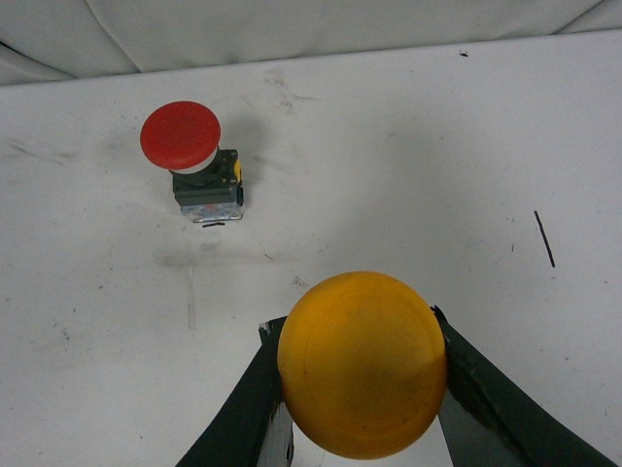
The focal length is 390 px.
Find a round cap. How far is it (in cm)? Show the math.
Pixel: (180, 135)
Opposite edges: (142, 148), (218, 122)
Apparent size = √((218 − 142)² + (148 − 122)²) = 80 px
Real size ≈ 3.8 cm
Distance = focal length × real size ÷ apparent size = 390 × 3.8 ÷ 80 = 18.5 cm
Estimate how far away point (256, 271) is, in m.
0.235
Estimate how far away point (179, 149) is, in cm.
18.1
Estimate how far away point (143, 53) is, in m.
0.267
